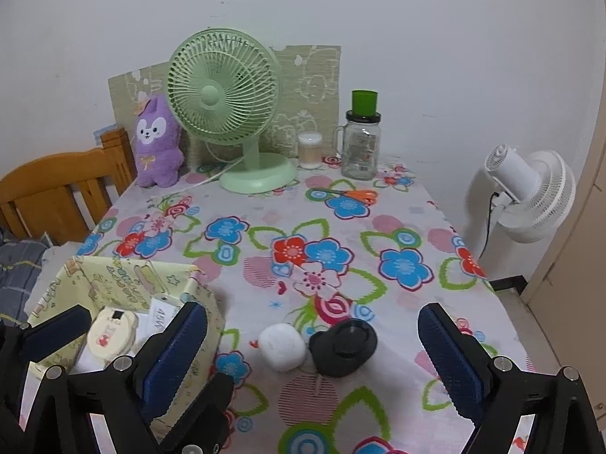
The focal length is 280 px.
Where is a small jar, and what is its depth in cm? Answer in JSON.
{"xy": [311, 150], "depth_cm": 60.1}
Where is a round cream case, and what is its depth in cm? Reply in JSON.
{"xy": [111, 334], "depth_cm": 25.3}
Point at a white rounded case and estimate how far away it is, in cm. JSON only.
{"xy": [281, 346], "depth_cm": 25.9}
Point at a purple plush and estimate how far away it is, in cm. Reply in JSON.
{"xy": [158, 142], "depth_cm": 53.0}
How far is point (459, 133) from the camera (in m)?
0.665
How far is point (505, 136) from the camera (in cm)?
66.7
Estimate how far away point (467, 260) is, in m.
0.377
